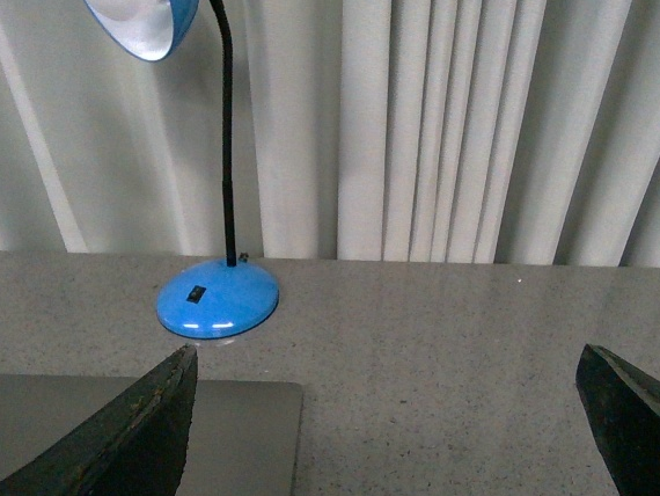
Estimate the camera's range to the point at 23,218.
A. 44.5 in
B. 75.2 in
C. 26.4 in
C.
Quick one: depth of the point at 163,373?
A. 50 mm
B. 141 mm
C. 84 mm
C.
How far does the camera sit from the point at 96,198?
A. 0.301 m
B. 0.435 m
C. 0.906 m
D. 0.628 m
D.
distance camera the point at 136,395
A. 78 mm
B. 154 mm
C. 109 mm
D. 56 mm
A.
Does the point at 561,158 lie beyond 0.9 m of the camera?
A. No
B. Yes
A.
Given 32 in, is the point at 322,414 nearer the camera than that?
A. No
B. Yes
B.
